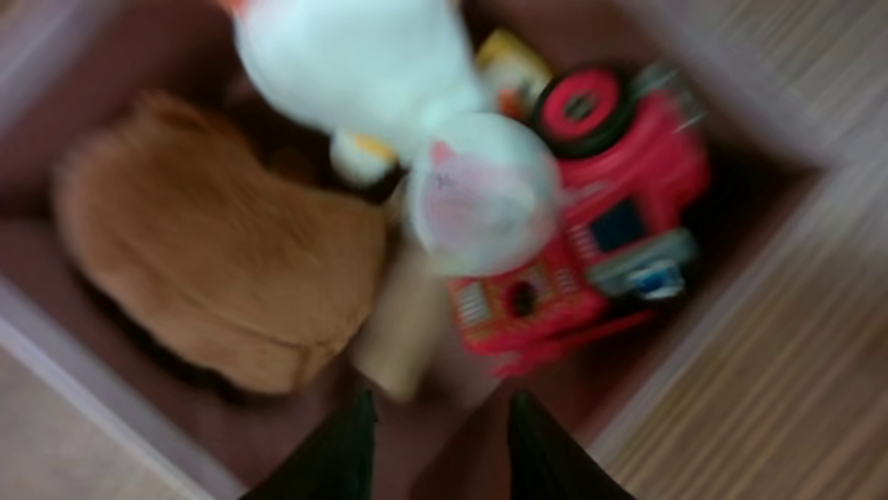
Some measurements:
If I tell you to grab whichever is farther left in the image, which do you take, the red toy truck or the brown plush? the brown plush
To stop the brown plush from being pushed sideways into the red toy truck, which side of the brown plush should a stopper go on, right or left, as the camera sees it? right
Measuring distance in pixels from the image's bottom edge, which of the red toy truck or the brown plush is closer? the brown plush
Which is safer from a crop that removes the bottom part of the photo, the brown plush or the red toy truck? the red toy truck
